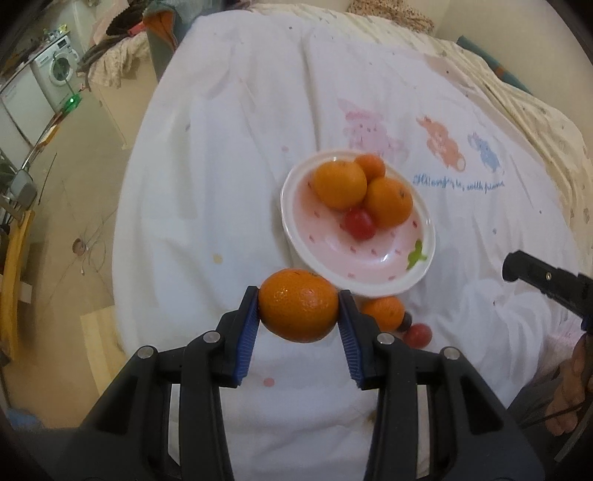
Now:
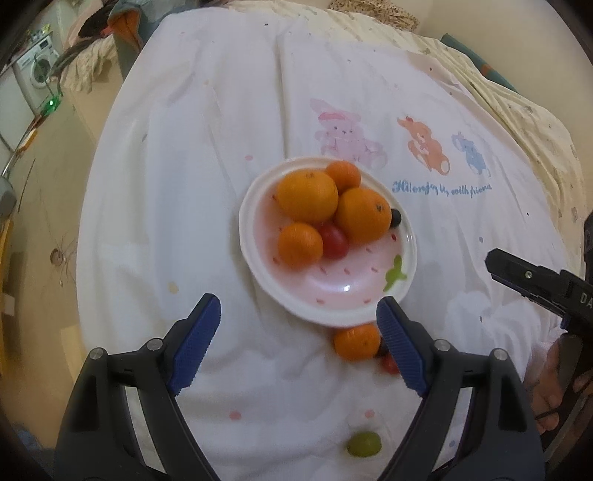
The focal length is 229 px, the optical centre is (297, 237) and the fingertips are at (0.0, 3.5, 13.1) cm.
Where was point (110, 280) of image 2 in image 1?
[154, 251]
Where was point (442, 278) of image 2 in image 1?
[458, 263]
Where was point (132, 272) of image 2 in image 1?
[178, 243]
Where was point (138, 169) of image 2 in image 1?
[182, 155]
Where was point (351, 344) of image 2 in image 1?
[378, 314]
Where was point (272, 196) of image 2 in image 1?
[308, 183]
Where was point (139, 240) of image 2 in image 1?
[184, 215]
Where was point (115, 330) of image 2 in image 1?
[158, 300]
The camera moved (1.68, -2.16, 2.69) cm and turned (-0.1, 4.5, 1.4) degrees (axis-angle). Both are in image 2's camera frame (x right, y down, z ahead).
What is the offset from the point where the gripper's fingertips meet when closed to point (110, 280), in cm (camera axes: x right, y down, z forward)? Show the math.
Match in image 1: (154, 251)
Lens distortion: too large to triangulate
Estimated depth: about 15.5 cm
Right of the camera: about -17.3 cm
Down from the camera: about 4.0 cm
Offset = (right, down, depth) - fingertips = (-17.3, 4.0, 15.5) - (0.0, 3.5, 13.1) = (-17.3, 0.5, 2.4) cm
Between the fingers? no
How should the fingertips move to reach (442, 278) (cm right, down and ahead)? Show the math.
Match in image 1: (458, 263)
Lens distortion: too large to triangulate
Estimated depth: about 24.6 cm
Right of the camera: about 18.4 cm
Down from the camera: about 5.3 cm
Offset = (right, down, depth) - fingertips = (18.4, 5.3, 24.6) - (0.0, 3.5, 13.1) = (18.4, 1.8, 11.5) cm
Between the fingers? no
